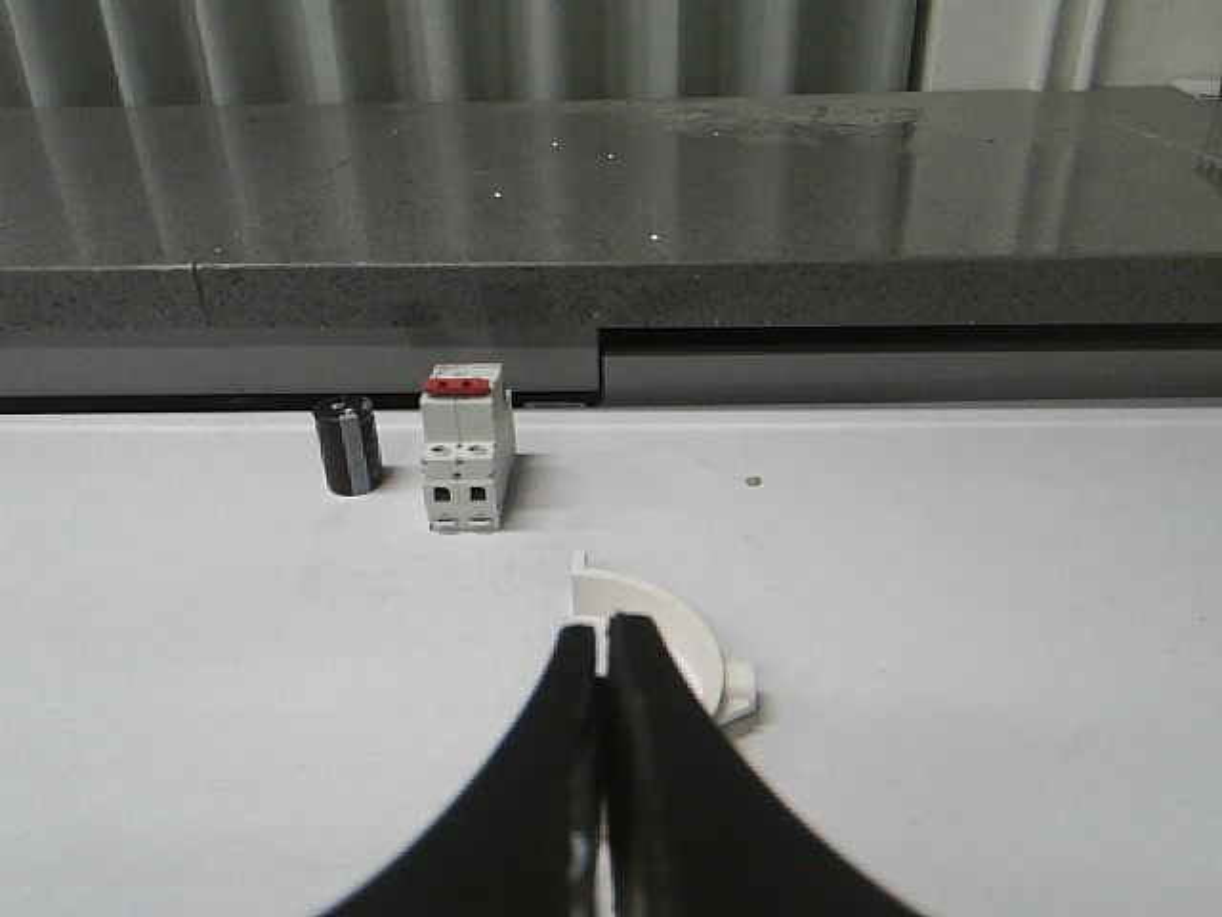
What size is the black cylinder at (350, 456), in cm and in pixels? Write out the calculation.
True span ~ 5.2 cm
Edge pixels: (340, 395), (357, 493)
Span in the image = sqrt((357 - 340)**2 + (493 - 395)**2) = 99 px
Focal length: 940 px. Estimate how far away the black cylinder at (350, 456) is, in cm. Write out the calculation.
Distance = focal length * true span / span in the image = 940 * 5.2 / 99 = 49.4 cm
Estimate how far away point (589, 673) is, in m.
0.098
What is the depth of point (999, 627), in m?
0.394
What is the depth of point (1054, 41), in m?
1.036
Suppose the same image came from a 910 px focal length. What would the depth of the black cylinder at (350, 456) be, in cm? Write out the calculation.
Distance = focal length * true span / span in the image = 910 * 5.2 / 99 = 47.8 cm
